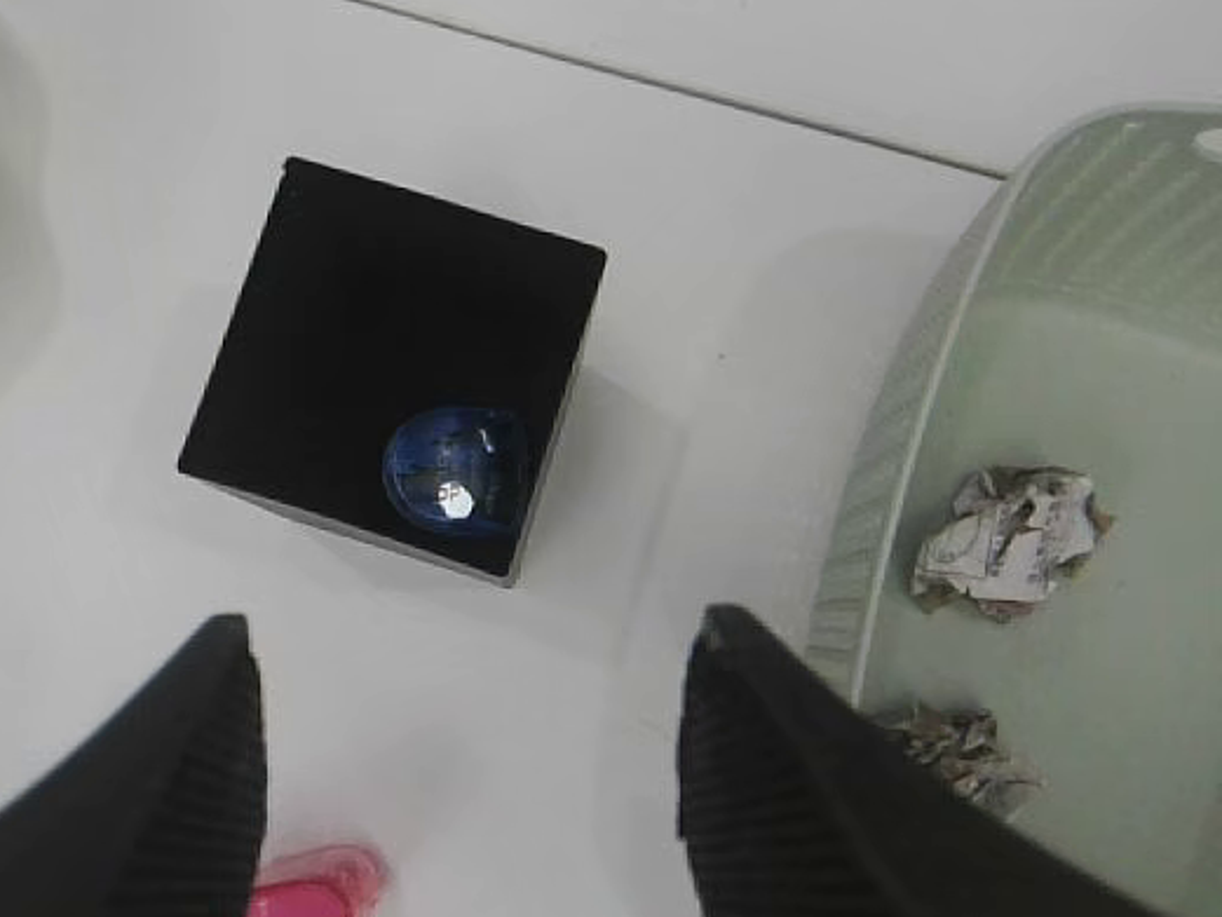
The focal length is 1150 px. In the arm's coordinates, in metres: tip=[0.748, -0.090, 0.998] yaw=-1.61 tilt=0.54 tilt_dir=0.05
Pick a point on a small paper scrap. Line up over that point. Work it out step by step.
Small paper scrap: at (1026, 528)
Going straight down, the gripper lands at: (484, 585)
Error right in the image: about 0.138 m
Error up in the image: about 0.010 m
Image right, in the arm's axes = (cos(yaw), sin(yaw)) = (cos(-1.61), sin(-1.61)) = (-0.039, -0.999)
Image up, in the arm's axes = (-sin(yaw), cos(yaw)) = (0.999, -0.039)
Move = error right * image right + error up * image up = 0.138 * (-0.039, -0.999) + 0.010 * (0.999, -0.039) = (0.005, -0.138) m
New position = tip + move = (0.748, -0.090) + (0.005, -0.138) = (0.753, -0.228) m
Length of the move = sqrt(0.005^2 + (-0.138)^2) = 0.138 m
Lined up before the move (within 0.02 m)? 0.138 >= 0.02, so no
